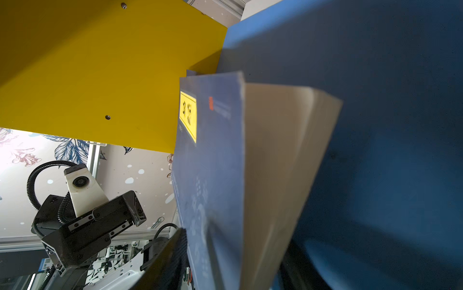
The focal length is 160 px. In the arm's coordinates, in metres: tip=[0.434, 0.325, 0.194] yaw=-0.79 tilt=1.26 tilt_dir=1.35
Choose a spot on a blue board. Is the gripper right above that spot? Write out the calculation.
Blue board: at (214, 247)
Where the gripper would land: (228, 235)
Error right in the image ≈ -0.011 m
Error up in the image ≈ -0.006 m
Image right, in the arm's axes = (cos(yaw), sin(yaw)) = (cos(-0.79), sin(-0.79)) = (0.704, -0.710)
Image up, in the arm's axes = (-sin(yaw), cos(yaw)) = (0.710, 0.704)
Move = error right · image right + error up · image up = -0.011 · (0.704, -0.710) + (-0.006) · (0.710, 0.704) = (-0.012, 0.004) m
New position = tip + move = (0.434, 0.325) + (-0.012, 0.004) = (0.422, 0.329) m
Distance to move = √((-0.012)² + 0.004²) = 0.013 m
Lined up (within 0.02 m)? 0.013 < 0.02, so yes
